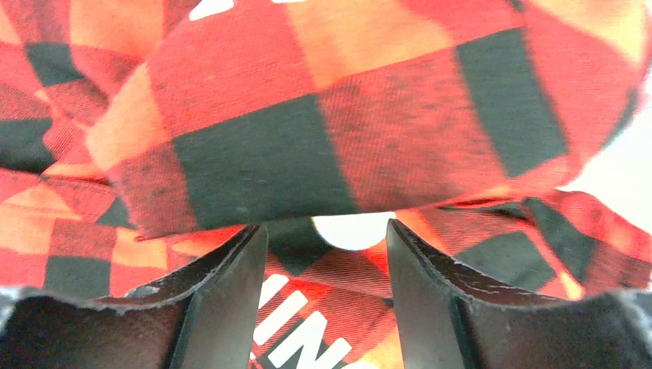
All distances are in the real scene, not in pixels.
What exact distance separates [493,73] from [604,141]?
0.037 m

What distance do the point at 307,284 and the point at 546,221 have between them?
12.7 cm

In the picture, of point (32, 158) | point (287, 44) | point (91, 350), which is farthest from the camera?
point (32, 158)

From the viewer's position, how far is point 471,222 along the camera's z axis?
0.168 m

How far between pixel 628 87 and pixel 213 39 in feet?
0.364

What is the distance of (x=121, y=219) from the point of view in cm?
19.8

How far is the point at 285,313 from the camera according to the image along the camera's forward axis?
7.03 inches

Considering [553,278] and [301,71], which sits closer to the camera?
[301,71]

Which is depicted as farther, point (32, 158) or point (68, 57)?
point (32, 158)

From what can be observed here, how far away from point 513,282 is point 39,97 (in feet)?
0.887

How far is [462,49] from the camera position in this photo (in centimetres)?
8.4

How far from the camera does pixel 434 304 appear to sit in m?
0.080

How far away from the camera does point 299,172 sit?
81 millimetres

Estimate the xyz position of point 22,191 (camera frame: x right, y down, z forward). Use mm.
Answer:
(-185, 4, 197)

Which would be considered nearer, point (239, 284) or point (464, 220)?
point (239, 284)

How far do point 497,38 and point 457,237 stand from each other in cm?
11.0

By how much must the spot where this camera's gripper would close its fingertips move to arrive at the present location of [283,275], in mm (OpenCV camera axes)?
(-24, 30, 30)

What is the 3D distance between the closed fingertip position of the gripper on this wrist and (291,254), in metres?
0.033

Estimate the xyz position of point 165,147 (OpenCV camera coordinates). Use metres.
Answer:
(-0.044, -0.010, 0.087)

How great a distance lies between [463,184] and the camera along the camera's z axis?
0.266 ft

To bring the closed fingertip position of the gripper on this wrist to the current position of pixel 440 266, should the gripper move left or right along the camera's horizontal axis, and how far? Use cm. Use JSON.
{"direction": "right", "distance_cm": 3.2}

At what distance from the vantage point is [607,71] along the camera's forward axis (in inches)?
3.52

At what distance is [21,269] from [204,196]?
7.93 inches

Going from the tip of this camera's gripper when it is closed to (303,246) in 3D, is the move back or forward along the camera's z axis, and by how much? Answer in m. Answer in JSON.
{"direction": "forward", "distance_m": 0.023}

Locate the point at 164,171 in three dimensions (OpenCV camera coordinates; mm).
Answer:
(-45, -4, 89)

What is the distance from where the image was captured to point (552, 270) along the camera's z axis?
0.170 metres

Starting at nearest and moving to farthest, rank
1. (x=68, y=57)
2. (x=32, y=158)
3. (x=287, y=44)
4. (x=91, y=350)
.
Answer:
(x=91, y=350) → (x=287, y=44) → (x=68, y=57) → (x=32, y=158)
